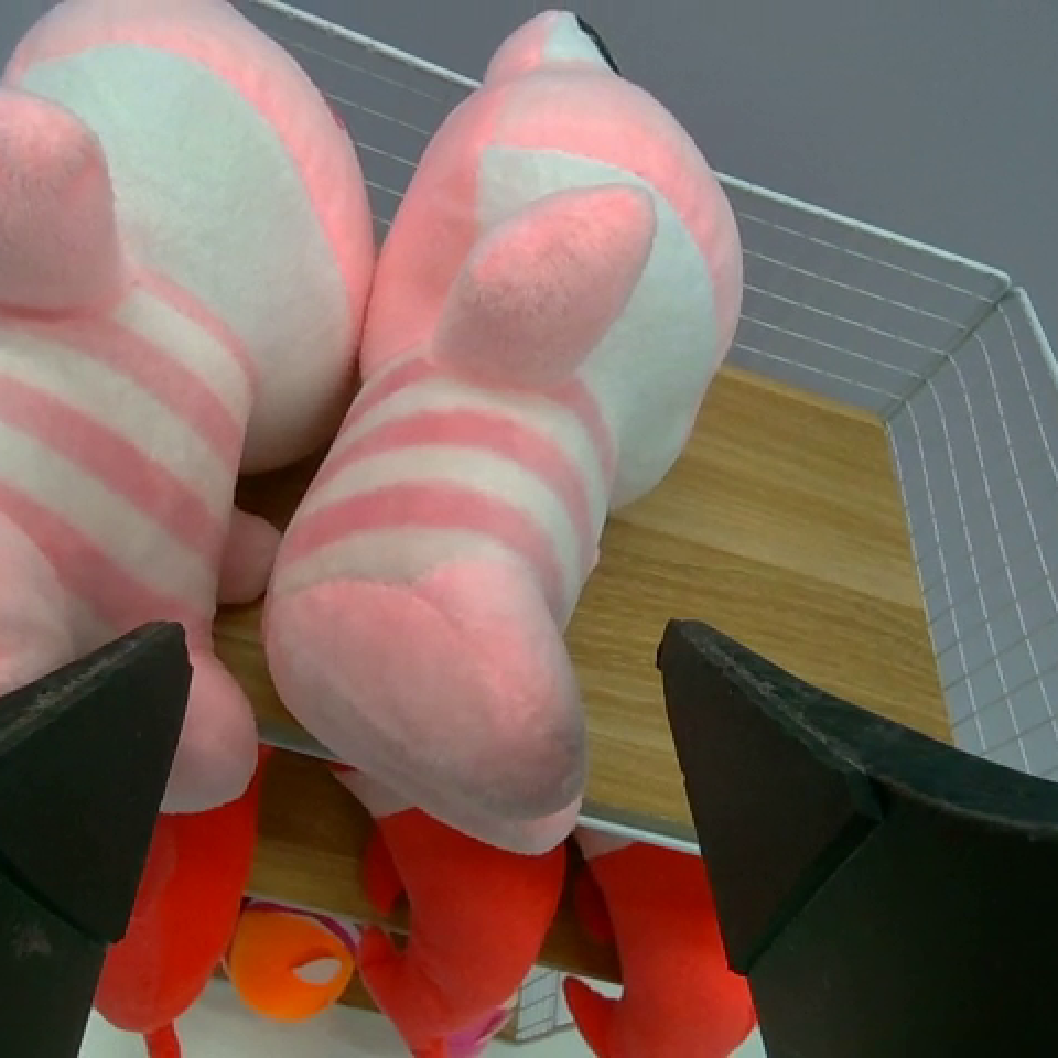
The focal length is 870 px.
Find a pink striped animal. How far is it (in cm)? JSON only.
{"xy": [556, 296], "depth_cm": 15.2}
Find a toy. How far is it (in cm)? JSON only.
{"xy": [640, 893], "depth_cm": 30.7}
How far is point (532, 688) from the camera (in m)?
0.137
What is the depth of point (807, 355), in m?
0.337
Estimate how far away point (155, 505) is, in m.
0.155
